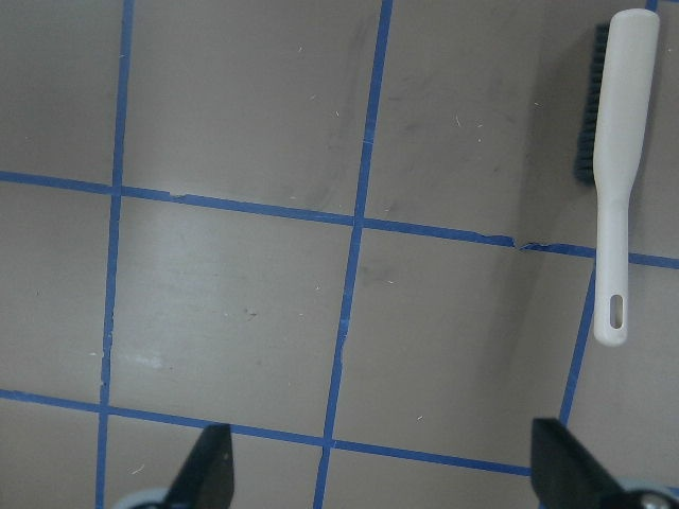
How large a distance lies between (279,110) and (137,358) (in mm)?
299

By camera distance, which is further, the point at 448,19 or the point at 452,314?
the point at 452,314

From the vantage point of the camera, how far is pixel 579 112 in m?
0.46

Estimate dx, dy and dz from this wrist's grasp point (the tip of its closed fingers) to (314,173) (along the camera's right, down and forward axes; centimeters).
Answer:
(-3.8, -13.9, 31.9)

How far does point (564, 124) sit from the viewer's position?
0.46 m

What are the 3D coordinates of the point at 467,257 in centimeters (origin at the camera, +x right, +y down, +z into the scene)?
(12.5, 0.1, 48.6)

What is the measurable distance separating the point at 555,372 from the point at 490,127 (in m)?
0.26

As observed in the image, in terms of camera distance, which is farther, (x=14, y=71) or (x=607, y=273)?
(x=14, y=71)

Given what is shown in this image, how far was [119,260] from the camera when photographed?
505 millimetres

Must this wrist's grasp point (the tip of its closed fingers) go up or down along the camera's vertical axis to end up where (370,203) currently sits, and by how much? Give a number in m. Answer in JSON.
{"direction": "up", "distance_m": 0.110}

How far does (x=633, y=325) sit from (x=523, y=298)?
0.11 meters

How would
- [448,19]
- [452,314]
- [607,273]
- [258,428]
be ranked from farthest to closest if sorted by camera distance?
[258,428]
[452,314]
[448,19]
[607,273]

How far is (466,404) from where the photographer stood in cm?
51.1

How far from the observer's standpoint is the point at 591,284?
484mm

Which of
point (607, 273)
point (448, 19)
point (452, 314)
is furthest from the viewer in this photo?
point (452, 314)

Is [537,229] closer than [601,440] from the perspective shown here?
Yes

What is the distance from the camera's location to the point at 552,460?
13.1cm

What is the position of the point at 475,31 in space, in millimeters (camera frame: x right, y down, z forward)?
(123, -206, 450)

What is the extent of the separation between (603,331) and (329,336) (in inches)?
9.85

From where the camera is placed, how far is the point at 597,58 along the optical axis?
44.8 centimetres

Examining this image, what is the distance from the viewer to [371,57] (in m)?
0.46

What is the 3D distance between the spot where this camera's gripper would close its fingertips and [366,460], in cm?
40.2

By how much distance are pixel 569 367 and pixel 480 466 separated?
140 millimetres

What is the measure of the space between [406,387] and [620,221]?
0.26 m

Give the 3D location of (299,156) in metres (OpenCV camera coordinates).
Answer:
(-0.040, -0.097, 0.478)

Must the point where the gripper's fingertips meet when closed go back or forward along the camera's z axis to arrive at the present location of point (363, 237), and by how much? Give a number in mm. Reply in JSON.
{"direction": "forward", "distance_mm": 327}

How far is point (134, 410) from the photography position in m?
0.53
